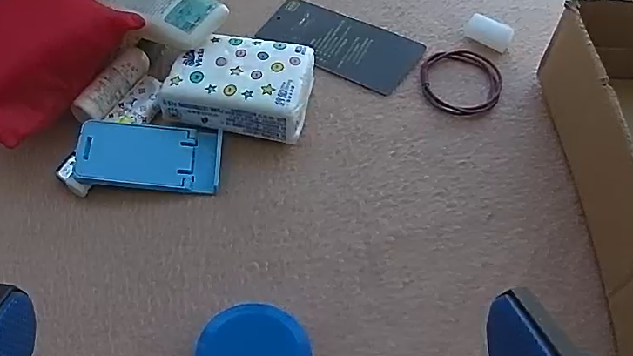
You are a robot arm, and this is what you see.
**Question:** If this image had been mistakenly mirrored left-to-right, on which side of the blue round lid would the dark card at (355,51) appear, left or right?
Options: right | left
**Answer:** left

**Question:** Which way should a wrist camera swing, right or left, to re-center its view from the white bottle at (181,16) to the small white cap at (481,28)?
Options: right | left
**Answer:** right

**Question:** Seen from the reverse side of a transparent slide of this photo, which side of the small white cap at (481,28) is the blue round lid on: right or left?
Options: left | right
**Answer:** right

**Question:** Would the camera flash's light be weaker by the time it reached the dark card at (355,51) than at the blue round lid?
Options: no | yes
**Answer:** yes

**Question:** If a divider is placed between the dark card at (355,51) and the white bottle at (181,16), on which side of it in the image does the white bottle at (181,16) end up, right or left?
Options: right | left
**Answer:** left

